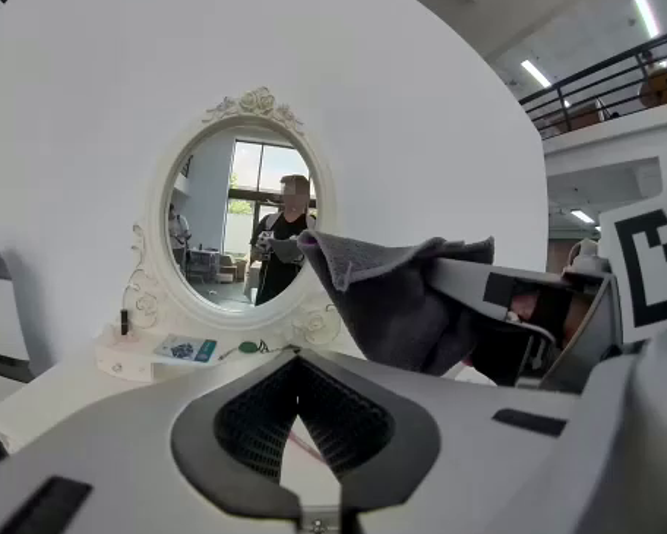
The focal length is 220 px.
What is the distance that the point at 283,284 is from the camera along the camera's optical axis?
25.31 inches

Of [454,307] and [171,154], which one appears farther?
[171,154]

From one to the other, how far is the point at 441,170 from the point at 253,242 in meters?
0.662

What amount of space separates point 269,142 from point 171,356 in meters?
0.652

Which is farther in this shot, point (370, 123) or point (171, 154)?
point (370, 123)

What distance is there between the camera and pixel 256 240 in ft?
2.002

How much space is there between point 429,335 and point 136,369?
2.075 feet

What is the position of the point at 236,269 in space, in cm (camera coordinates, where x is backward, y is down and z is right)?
(-60.0, 1.2, -28.1)

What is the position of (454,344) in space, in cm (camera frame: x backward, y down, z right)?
(-16.3, 6.1, 9.5)

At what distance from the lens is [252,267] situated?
614mm

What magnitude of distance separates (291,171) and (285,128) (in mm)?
130

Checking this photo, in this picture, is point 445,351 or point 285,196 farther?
point 285,196

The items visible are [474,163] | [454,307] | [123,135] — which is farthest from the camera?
[474,163]

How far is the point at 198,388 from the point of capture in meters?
0.066

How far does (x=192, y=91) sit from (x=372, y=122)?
560 mm

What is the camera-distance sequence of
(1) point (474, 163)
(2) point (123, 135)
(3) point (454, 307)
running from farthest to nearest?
(1) point (474, 163) → (2) point (123, 135) → (3) point (454, 307)

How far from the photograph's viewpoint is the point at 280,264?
63.5 cm

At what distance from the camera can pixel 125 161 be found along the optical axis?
412 millimetres

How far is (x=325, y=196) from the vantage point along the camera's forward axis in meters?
0.607

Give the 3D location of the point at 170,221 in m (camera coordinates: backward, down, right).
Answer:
(-0.513, -0.124, -0.460)

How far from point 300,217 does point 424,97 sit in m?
0.634

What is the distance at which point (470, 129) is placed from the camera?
0.717 m

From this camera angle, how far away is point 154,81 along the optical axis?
39.6 centimetres
